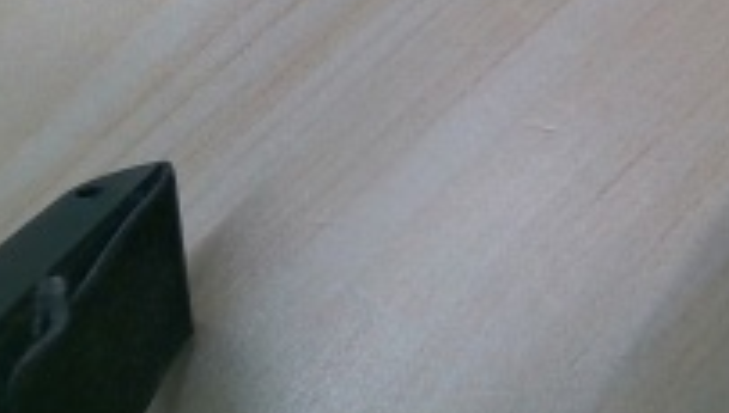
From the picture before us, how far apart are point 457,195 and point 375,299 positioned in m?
0.019

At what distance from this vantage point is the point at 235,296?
109mm

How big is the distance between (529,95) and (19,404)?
82 millimetres

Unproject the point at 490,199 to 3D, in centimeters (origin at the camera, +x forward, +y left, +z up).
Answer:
(11.2, -1.8, 0.1)

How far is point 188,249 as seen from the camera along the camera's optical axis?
11.3 cm

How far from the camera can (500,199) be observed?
111mm

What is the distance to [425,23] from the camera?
12.4 centimetres

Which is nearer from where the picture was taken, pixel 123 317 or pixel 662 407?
pixel 123 317

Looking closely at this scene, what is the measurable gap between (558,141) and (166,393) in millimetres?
64

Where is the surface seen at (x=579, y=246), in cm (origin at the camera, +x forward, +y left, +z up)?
(10.8, -3.0, -0.5)

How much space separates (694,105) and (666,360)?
40 millimetres

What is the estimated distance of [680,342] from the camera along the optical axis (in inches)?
3.99

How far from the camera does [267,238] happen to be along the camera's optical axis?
0.112 m

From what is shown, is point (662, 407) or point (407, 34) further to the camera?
point (407, 34)

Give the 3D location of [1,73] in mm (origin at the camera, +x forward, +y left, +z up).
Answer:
(127, 57, 21)

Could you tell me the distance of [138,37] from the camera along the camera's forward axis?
0.128 metres

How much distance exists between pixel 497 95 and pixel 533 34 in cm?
1.3

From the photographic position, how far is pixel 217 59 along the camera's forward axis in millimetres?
125

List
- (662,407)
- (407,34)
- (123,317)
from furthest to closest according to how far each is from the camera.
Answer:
(407,34) → (662,407) → (123,317)

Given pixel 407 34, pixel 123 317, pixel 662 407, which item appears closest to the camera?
pixel 123 317

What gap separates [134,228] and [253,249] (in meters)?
0.034

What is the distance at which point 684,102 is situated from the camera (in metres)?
0.115
